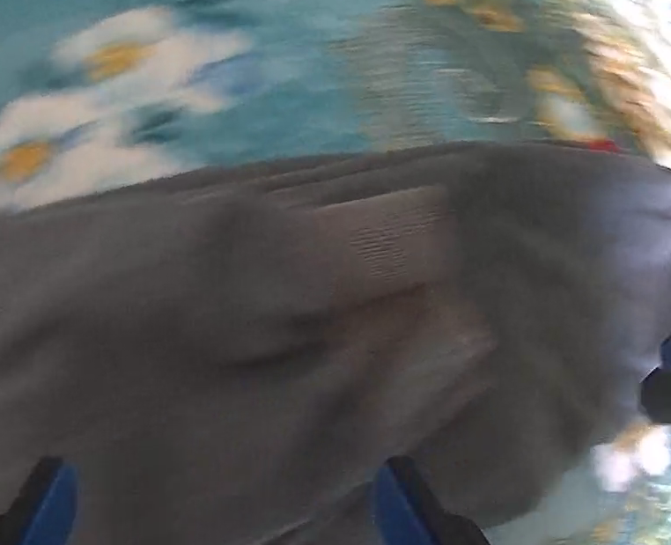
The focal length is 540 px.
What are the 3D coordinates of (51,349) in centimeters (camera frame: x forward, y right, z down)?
(17.3, -10.1, 2.7)

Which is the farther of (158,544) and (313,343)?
(313,343)

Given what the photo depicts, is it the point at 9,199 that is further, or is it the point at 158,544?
the point at 9,199

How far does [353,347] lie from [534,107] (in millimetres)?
276

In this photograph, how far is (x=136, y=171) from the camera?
246 millimetres

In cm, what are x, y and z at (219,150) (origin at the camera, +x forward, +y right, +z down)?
(26.7, -5.7, -6.3)

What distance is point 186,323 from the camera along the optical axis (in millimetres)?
192

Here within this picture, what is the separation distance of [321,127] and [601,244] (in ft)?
0.61

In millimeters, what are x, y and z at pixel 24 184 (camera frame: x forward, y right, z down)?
(222, -144, -45)

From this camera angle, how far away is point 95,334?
0.18m

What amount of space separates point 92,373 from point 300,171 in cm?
13.7

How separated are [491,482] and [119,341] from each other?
194 mm

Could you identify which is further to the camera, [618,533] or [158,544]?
[618,533]

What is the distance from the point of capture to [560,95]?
0.41 metres

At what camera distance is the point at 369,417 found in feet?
0.72

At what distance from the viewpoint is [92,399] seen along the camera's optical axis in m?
0.18

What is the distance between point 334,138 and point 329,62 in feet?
0.18

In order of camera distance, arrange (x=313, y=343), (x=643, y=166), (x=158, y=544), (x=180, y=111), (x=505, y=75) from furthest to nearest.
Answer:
(x=505, y=75) > (x=643, y=166) > (x=180, y=111) > (x=313, y=343) > (x=158, y=544)

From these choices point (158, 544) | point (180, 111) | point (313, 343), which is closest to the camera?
point (158, 544)

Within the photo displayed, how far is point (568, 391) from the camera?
29.0 cm

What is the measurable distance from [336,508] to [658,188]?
0.995ft

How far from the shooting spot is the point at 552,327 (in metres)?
0.29

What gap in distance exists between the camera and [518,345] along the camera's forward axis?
277 mm
